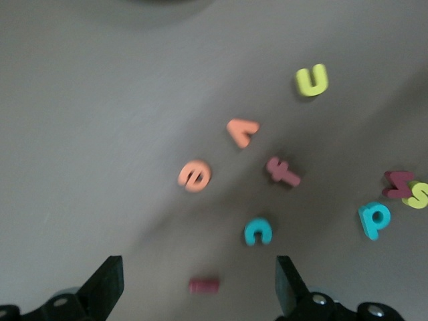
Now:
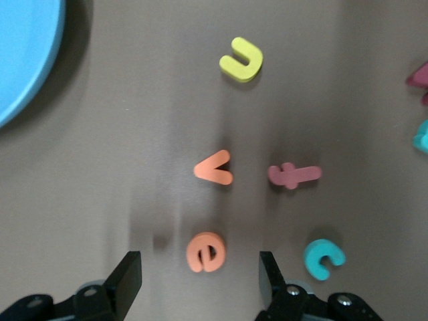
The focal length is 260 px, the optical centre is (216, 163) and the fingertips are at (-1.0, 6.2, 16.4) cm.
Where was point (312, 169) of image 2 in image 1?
[295, 178]
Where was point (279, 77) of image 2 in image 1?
[323, 110]
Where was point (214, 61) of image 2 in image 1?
[295, 67]
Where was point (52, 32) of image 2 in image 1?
out of view
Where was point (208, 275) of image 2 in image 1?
[183, 192]
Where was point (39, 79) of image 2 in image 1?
out of view
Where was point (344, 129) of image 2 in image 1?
[331, 170]
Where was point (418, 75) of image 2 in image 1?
[393, 174]
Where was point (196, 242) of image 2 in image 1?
[195, 165]
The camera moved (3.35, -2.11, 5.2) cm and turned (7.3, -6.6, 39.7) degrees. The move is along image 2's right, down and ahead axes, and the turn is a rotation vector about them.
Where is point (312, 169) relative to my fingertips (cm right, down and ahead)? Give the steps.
In image 1: (295, 178)
Lens distortion: small
With the camera's turn undone = (295, 178) rotated by (-7.3, 6.6, -39.7) degrees = (329, 143)
Parallax in y = 143 − 169 = -26 px
Pixels from centre = 143 − 163 = -20 px
Depth = (focal length × move down − pixels from centre × move ahead) ÷ parallax = (260 × (-2.11) − (-20) × 5.2) ÷ (-26) = (-548.6 − (-104)) ÷ (-26) = -444.6 ÷ (-26) = 17.1 cm
Right of the camera = (x − centre x) × depth ÷ focal length = (312 − 216) × 17.1 ÷ 260 = 6.3 cm
Down from the camera = (y − centre y) × depth ÷ focal length = (169 − 163) × 17.1 ÷ 260 = 0.4 cm
Offset = (right, down, depth) − fingertips = (6.3, 0.4, 17.1) − (-1.0, 6.2, 16.4) = (7.3, -5.8, 0.7) cm
Would the fingertips close on that exact spot? no
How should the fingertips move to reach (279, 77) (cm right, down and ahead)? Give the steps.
In image 1: (323, 110)
Lens distortion: small
With the camera's turn undone = (323, 110) rotated by (-7.3, 6.6, -39.7) degrees = (304, 74)
Parallax in x = 304 − 279 = 25 px
Pixels from centre = 304 − 216 = 88 px
Depth = (focal length × move right − pixels from centre × move ahead) ÷ parallax = (260 × 3.35 − 88 × 5.2) ÷ 25 = (871 − 457.6) ÷ 25 = 413.4 ÷ 25 = 16.5 cm
Right of the camera = (x − centre x) × depth ÷ focal length = (279 − 216) × 16.5 ÷ 260 = 4.0 cm
Down from the camera = (y − centre y) × depth ÷ focal length = (77 − 163) × 16.5 ÷ 260 = -5.5 cm
Offset = (right, down, depth) − fingertips = (4.0, -5.5, 16.5) − (-1.0, 6.2, 16.4) = (5.0, -11.7, 0.1) cm
Would the fingertips close on that exact spot? no
